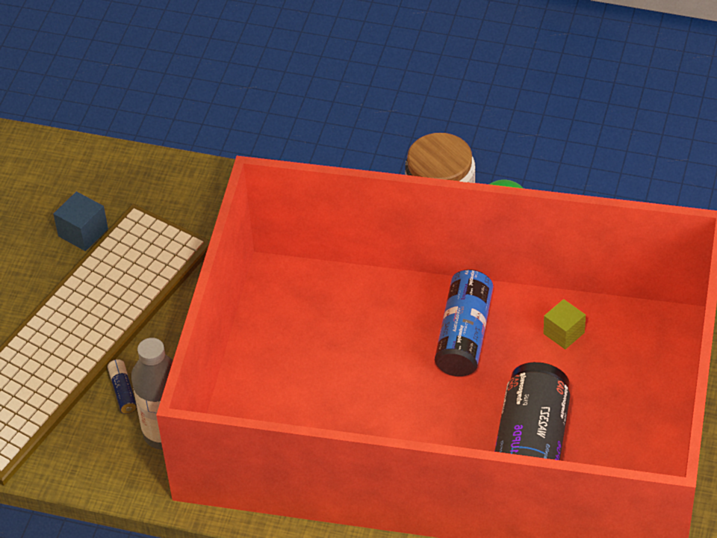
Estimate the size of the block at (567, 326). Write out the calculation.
Actual size ≈ 5.1 cm
Edge pixels: (548, 312), (580, 336)
Size in pixels = √((580 − 548)² + (336 − 312)²) = 40 px
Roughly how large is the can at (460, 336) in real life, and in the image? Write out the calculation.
Actual size ≈ 14.0 cm
Edge pixels: (453, 375), (474, 269)
Size in pixels = √((474 − 453)² + (375 − 269)²) = 108 px
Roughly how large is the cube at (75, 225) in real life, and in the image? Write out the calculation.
Actual size ≈ 6.8 cm
Edge pixels: (63, 238), (98, 203)
Size in pixels = √((98 − 63)² + (238 − 203)²) = 49 px
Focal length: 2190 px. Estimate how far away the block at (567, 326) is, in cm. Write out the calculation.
Distance from the camera = focal length × actual size / size in pixels = 2190 × 5.1 / 40 = 279.2 cm
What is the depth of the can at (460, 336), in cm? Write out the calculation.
Distance from the camera = focal length × actual size / size in pixels = 2190 × 14.0 / 108 = 283.9 cm
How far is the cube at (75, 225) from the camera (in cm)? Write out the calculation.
Distance from the camera = focal length × actual size / size in pixels = 2190 × 6.8 / 49 = 303.9 cm
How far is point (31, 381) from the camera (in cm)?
267.7
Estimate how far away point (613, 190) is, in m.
4.13
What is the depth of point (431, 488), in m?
2.45
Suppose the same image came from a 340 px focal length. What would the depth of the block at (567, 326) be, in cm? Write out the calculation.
Distance from the camera = focal length × actual size / size in pixels = 340 × 5.1 / 40 = 43.3 cm
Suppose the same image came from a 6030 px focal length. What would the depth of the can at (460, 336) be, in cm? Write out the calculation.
Distance from the camera = focal length × actual size / size in pixels = 6030 × 14.0 / 108 = 781.7 cm
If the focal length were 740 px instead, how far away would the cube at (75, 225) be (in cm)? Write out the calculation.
Distance from the camera = focal length × actual size / size in pixels = 740 × 6.8 / 49 = 102.7 cm
